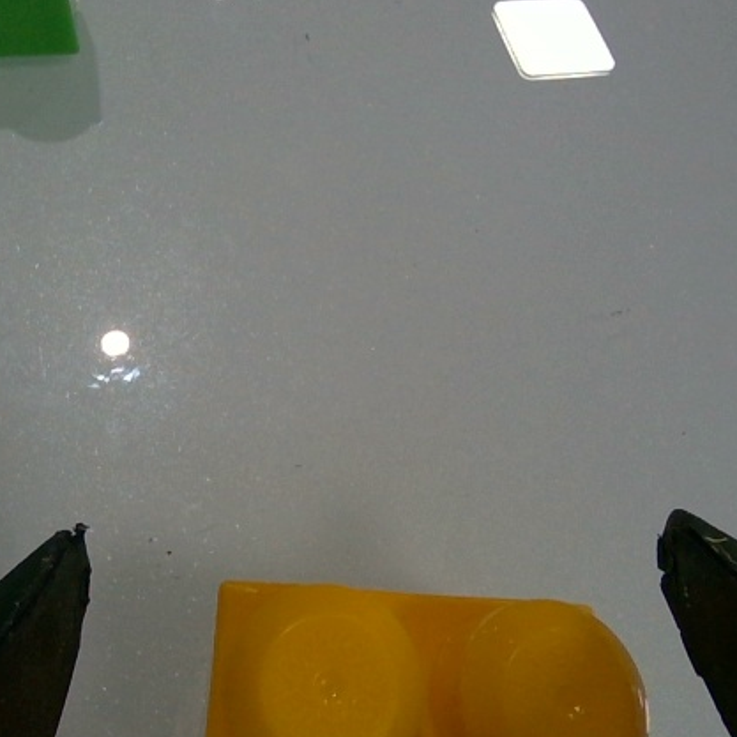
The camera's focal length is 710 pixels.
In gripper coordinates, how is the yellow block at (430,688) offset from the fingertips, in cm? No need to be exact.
Right by 1 centimetre, then down by 2 centimetres, then back by 1 centimetre.
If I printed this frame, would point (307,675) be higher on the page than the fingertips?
No.
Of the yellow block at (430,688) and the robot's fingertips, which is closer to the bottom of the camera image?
The yellow block at (430,688) is closer to the bottom edge than the robot's fingertips.
